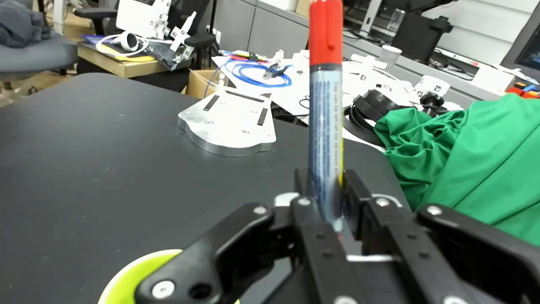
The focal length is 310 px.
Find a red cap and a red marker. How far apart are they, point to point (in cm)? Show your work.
Red cap: pixel (323, 55), depth ≈ 15.4 cm
Red marker: pixel (329, 134), depth ≈ 15.5 cm
Offset across the image ≈ 3.9 cm
Depth offset = 15.5 − 15.4 = 0.1 cm
Distance = √(offset across the image² + depth offset²) = √(3.9² + 0.1²) = 3.9 cm
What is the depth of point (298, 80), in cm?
110.9
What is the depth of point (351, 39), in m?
2.145
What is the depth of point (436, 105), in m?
1.028
